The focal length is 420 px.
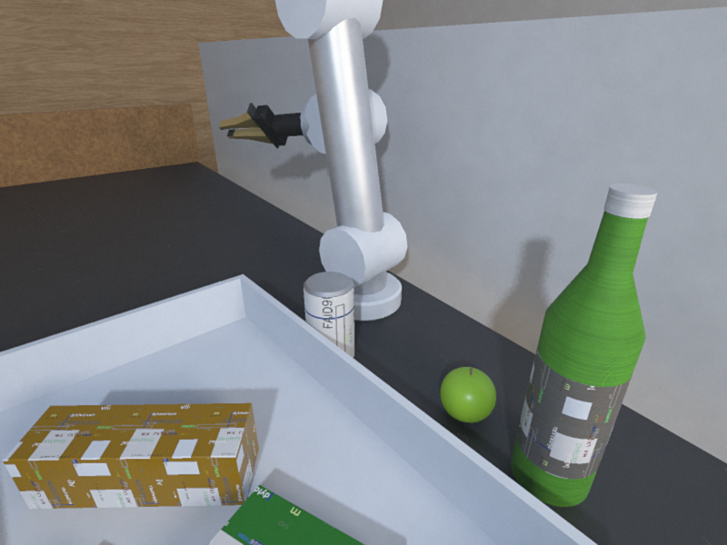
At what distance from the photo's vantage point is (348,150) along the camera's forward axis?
611 mm

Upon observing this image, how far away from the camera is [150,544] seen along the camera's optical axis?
1.223 ft

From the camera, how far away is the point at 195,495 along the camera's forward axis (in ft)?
1.303

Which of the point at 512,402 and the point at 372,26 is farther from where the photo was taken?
the point at 372,26

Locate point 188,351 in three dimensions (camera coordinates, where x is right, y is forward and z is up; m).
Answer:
(-0.254, 0.615, -0.115)

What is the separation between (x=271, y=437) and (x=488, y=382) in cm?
25.4

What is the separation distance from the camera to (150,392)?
0.541 meters

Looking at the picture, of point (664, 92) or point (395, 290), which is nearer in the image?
point (664, 92)

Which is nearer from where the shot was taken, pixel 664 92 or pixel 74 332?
pixel 664 92

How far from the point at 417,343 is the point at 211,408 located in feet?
1.042

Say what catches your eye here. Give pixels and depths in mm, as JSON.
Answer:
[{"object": "bottle", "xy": [584, 359], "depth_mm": 334}, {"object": "can", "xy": [332, 308], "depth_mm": 537}, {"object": "box", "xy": [136, 456], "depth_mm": 375}]

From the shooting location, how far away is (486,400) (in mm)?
473

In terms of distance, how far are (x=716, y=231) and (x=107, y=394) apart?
2.452 feet

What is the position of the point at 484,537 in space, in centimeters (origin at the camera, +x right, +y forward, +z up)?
(10.8, 37.9, -23.7)

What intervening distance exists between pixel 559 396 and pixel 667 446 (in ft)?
0.731

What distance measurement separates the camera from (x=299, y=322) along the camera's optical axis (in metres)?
0.556

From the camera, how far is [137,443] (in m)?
0.387

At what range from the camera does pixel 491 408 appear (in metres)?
0.480
